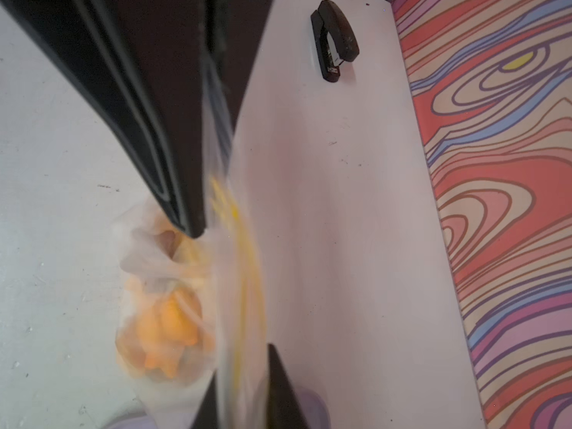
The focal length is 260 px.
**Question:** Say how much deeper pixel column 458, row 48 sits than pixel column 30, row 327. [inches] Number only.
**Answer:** 12.4

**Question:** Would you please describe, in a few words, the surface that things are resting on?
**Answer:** A plain white tabletop

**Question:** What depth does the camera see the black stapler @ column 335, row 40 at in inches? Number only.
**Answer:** 14.6

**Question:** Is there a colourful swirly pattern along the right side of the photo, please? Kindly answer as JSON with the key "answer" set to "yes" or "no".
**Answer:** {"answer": "yes"}

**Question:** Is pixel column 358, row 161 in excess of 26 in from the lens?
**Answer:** no

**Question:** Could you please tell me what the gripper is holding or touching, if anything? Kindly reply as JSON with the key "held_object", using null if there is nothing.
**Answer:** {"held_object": "translucent plastic bag"}

